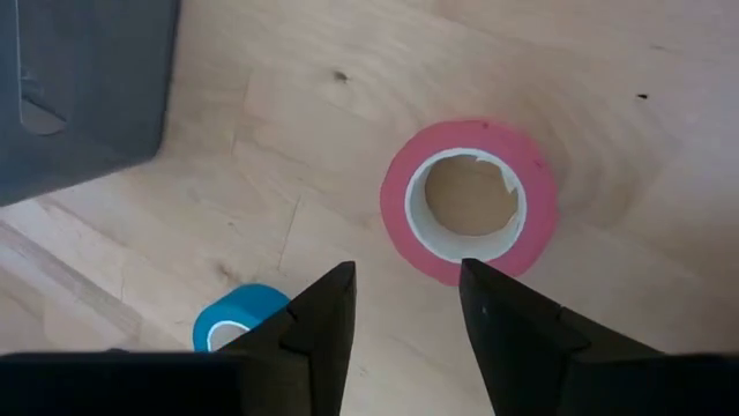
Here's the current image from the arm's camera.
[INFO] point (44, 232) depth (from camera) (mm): 278
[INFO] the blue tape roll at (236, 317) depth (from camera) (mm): 191
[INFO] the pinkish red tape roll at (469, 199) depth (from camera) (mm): 155
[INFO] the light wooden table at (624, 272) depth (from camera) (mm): 141
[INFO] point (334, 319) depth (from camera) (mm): 72
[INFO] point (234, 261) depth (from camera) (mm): 214
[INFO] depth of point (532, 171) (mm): 125
